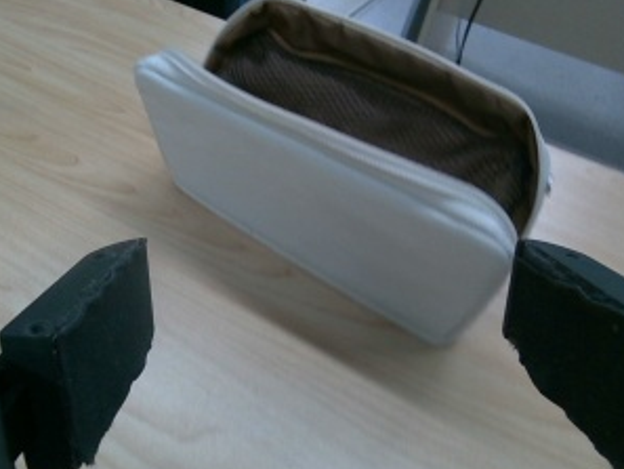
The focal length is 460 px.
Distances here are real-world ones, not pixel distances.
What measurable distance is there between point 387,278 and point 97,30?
0.380 m

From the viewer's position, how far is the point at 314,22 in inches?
10.02

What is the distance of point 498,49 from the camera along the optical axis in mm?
2079

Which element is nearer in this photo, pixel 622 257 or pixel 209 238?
pixel 209 238

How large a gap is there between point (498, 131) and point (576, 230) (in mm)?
145

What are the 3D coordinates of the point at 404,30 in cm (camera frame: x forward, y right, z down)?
(164.1, 32.8, -72.7)

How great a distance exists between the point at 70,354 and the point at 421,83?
0.224 meters

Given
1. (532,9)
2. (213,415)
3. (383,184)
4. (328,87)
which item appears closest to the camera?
(383,184)

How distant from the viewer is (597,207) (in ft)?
1.165

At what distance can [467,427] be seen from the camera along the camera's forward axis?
0.223 m

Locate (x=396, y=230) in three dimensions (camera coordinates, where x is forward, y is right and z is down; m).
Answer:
(0.200, 0.036, -0.002)

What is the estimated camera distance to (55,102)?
34.4 cm

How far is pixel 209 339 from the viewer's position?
23.3 cm

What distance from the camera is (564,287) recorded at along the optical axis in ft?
0.256

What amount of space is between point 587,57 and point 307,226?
1497 millimetres

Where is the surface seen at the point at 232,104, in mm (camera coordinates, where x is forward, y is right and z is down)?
(201, -36, -58)

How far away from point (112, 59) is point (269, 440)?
35.1 cm

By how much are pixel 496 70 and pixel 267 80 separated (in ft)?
6.380

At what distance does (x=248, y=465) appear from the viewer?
0.197 m

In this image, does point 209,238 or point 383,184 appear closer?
point 383,184

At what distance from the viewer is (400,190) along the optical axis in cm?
18.3

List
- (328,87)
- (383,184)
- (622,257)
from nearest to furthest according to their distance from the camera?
(383,184)
(328,87)
(622,257)

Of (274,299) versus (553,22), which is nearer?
(274,299)
